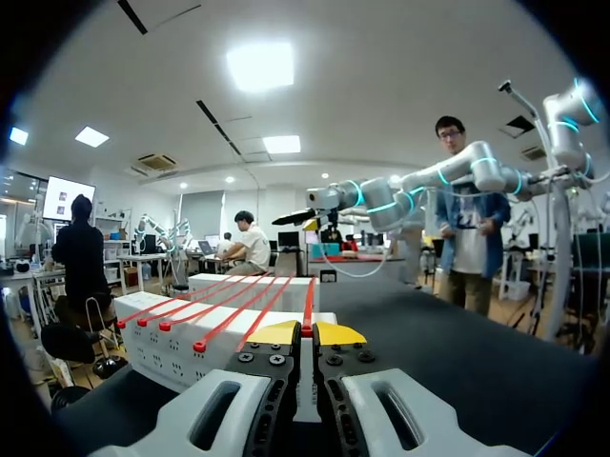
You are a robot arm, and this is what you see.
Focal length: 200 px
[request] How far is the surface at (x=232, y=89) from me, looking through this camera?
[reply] 170.6 cm.
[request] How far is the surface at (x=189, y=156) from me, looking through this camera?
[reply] 317.4 cm.
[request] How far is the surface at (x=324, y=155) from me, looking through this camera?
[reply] 375.3 cm.
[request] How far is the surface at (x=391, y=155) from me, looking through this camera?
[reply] 360.2 cm.
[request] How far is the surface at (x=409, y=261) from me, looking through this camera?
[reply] 245.8 cm.
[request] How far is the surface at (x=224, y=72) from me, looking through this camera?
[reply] 140.2 cm.
